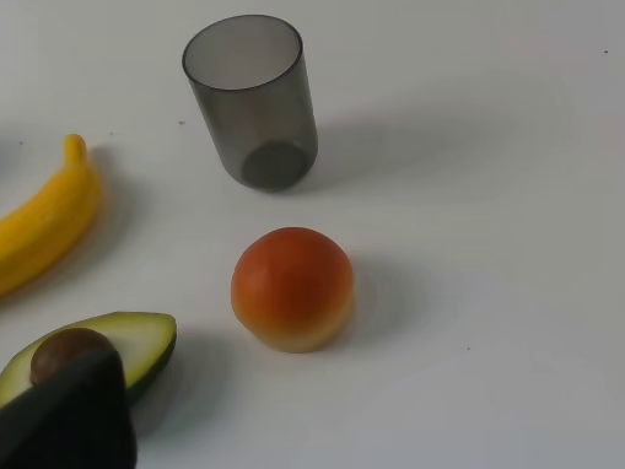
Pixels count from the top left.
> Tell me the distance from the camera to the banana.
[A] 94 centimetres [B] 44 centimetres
[B] 44 centimetres
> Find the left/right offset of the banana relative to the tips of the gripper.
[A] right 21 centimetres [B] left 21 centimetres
[B] left 21 centimetres
